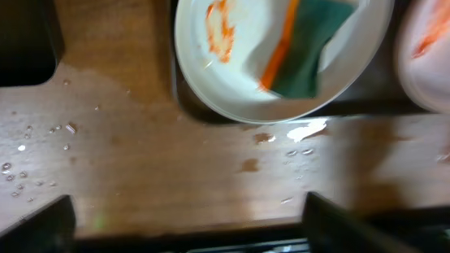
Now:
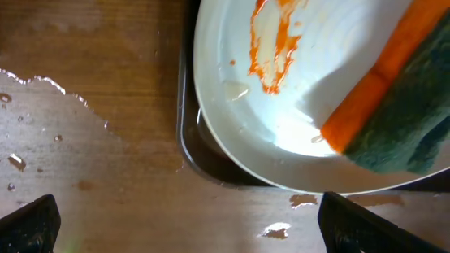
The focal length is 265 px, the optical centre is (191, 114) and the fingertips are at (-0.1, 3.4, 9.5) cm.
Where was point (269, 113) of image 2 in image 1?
[226, 74]
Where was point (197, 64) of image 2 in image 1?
[179, 48]
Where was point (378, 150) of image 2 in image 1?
[286, 83]
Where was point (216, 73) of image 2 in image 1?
[191, 54]
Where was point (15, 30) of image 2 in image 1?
[76, 40]
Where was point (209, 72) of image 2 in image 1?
[186, 53]
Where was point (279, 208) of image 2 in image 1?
[248, 147]
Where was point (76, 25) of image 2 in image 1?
[110, 34]
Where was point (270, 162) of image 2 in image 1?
[234, 106]
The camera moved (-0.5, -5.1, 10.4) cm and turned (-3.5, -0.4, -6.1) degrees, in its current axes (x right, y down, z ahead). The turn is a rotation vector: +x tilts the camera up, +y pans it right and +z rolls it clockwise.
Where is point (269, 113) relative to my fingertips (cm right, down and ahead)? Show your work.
Match in image 1: (226, 74)
Lens distortion: small
Corrected for the turn = (226, 74) rotated by (3.5, 0.4, 6.1) degrees = (233, 61)
Shift in y = 61 − 113 = -52 px
Pixels from centre = 61 − 114 = -53 px
Depth = (focal length × move down − pixels from centre × move ahead) ÷ shift = (265 × (-5.1) − (-53) × 10.4) ÷ (-52) = (-1351.5 − (-551.2)) ÷ (-52) = -800.3 ÷ (-52) = 15.4 cm
Right of the camera = (x − centre x) × depth ÷ focal length = (269 − 191) × 15.4 ÷ 265 = 4.5 cm
Down from the camera = (y − centre y) × depth ÷ focal length = (113 − 114) × 15.4 ÷ 265 = -0.1 cm
Offset = (right, down, depth) − fingertips = (4.5, -0.1, 15.4) − (-0.1, 3.4, 9.5) = (4.6, -3.5, 5.9) cm
Would closing now pinch that exact spot? no
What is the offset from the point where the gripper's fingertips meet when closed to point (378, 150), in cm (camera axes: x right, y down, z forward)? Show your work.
Match in image 1: (286, 83)
Lens distortion: small
Corrected for the turn = (286, 83) rotated by (3.5, 0.4, 6.1) degrees = (293, 77)
Shift in x = 293 − 378 = -85 px
Pixels from centre = 293 − 191 = 102 px
Depth = (focal length × move right − pixels from centre × move ahead) ÷ shift = (265 × (-0.5) − 102 × 10.4) ÷ (-85) = (-132.5 − 1060.8) ÷ (-85) = -1193.3 ÷ (-85) = 14.0 cm
Right of the camera ≈ 10.1 cm
Down from the camera ≈ 1.9 cm
Offset = (right, down, depth) − fingertips = (10.1, 1.9, 14.0) − (-0.1, 3.4, 9.5) = (10.2, -1.5, 4.5) cm
Would closing now pinch that exact spot? no
